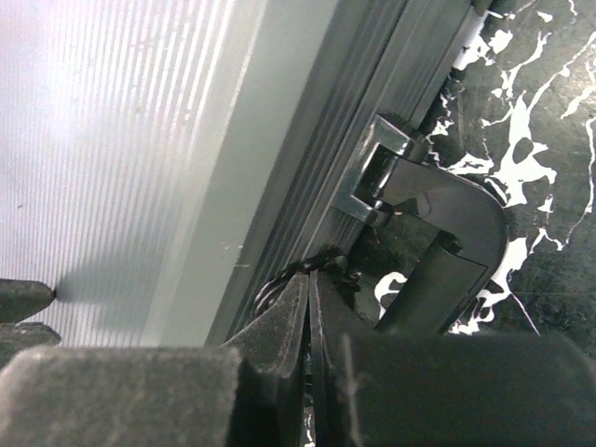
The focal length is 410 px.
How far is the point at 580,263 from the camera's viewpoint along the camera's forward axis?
0.465ft

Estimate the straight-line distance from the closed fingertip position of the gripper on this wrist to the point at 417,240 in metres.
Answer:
0.061

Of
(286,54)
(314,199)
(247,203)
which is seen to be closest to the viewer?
(286,54)

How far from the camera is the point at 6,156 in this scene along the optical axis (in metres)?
0.223

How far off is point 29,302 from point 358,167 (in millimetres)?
180

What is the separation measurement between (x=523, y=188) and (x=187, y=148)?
0.402 ft

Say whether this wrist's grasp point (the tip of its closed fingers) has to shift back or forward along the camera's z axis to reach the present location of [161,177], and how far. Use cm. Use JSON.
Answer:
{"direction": "back", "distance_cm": 2.0}

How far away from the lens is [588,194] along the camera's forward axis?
0.137 m

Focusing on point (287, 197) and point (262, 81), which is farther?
point (287, 197)

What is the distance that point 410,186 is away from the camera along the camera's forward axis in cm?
13.7

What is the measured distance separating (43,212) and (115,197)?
75 mm

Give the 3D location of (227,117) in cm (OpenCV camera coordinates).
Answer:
(-1.8, -2.7, 10.5)

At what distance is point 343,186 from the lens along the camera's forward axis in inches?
5.59

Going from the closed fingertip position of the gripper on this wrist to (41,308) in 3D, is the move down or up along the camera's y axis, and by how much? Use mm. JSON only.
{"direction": "down", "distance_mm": 24}

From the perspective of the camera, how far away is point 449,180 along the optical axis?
0.447 feet

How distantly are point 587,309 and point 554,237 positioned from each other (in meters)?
0.029

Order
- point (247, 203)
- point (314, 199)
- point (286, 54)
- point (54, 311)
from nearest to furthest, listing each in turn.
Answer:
point (286, 54), point (247, 203), point (314, 199), point (54, 311)

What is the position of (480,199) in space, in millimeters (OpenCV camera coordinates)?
(64, -8, 139)

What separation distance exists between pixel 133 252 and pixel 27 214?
0.353 ft

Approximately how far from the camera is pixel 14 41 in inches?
7.41

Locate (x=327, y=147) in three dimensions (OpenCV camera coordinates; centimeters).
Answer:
(0.9, -2.3, 12.3)

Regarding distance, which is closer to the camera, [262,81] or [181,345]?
[262,81]

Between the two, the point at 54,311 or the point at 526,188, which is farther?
the point at 54,311

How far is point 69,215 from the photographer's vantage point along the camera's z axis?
0.182m

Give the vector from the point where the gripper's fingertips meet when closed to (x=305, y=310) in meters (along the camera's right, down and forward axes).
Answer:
(-0.002, 0.003, -0.040)

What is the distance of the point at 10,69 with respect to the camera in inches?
7.79

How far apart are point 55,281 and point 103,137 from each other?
99 mm
